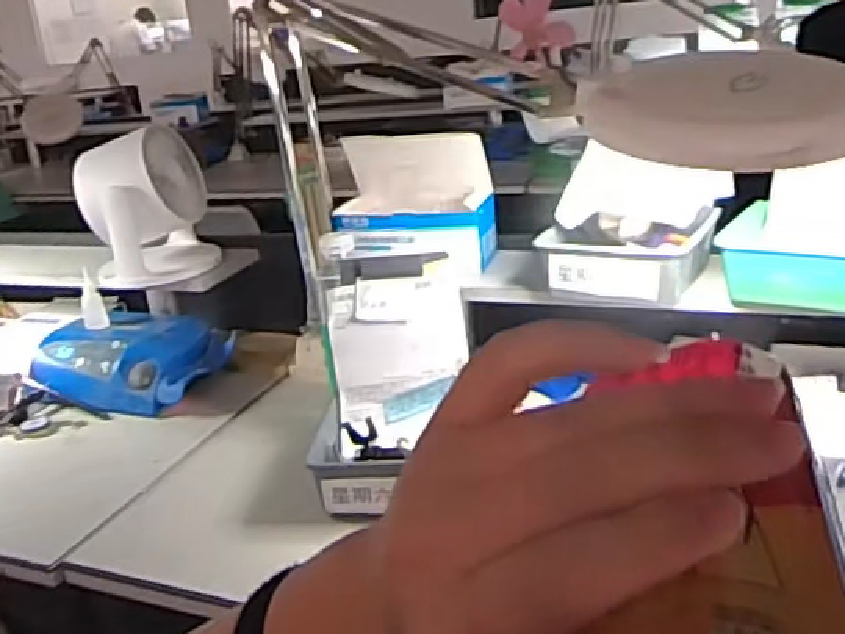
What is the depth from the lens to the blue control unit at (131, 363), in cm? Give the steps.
Edge pixels: (35, 350), (228, 363)
Actual span across the line of sight: about 26.8 cm
Span in the image = sqrt((228 - 35)^2 + (363 - 350)^2) = 193 px
Focal length: about 890 px
Depth = focal length * actual span / span in the image = 890 * 26.8 / 193 = 123.6 cm
